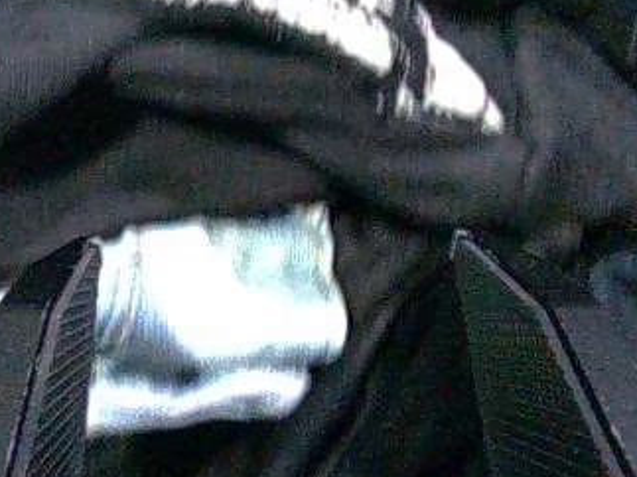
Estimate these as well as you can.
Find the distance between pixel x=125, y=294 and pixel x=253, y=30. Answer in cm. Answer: About 4.7 centimeters
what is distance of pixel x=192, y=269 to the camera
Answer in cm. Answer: About 13.4 centimeters
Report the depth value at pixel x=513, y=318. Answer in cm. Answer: About 9.7 centimeters
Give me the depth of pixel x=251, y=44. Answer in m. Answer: About 0.123 meters
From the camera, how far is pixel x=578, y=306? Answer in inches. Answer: About 3.6 inches
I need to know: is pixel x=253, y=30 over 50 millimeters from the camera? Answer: Yes
